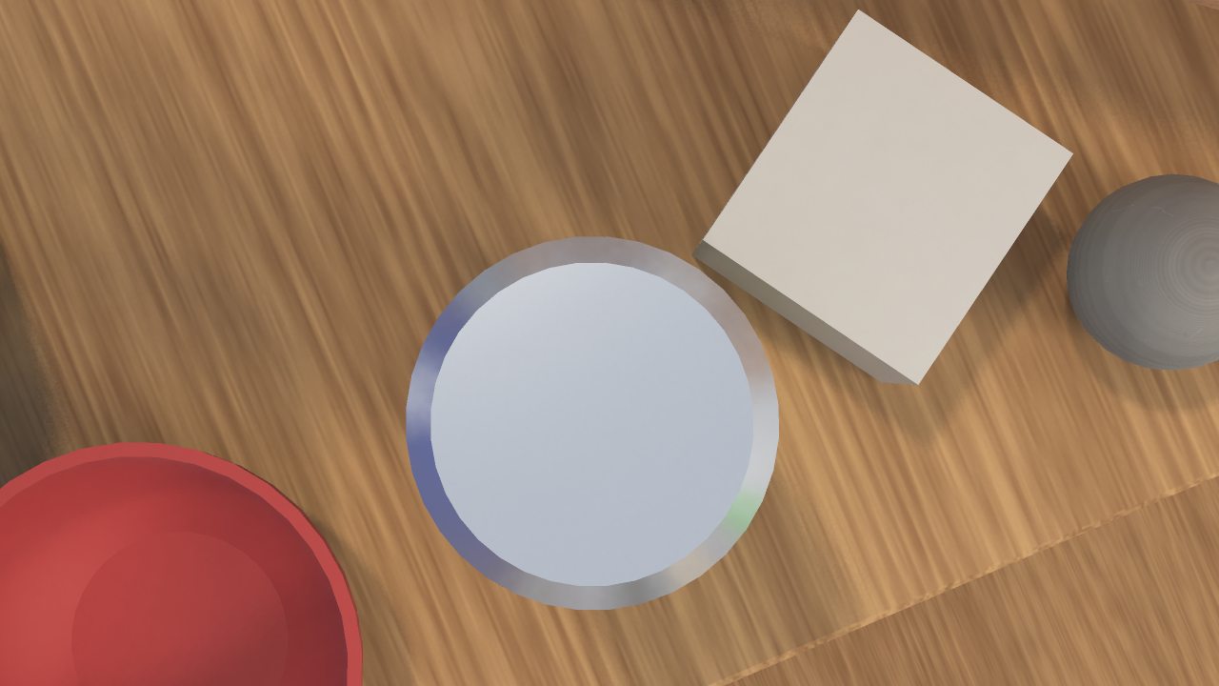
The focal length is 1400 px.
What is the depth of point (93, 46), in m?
0.330
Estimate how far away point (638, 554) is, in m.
0.195
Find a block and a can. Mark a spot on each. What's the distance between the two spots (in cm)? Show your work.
Block: pixel (882, 203), depth ≈ 29.0 cm
Can: pixel (592, 423), depth ≈ 19.5 cm
Offset across the image ≈ 7.1 cm
Depth offset = 29.0 − 19.5 = 9.5 cm
Total distance = √(offset across the image² + depth offset²) = √(7.1² + 9.5²) = 11.9 cm
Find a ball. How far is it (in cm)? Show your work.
Position in the image: (1151, 272)
Edges: (1142, 179), (1142, 367)
Size in pixels = 367 − 179 = 188 px
Actual size ≈ 4.0 cm
Distance = focal length × actual size ÷ size in pixels = 1400 × 4.0 ÷ 188 = 29.8 cm
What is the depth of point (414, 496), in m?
0.329
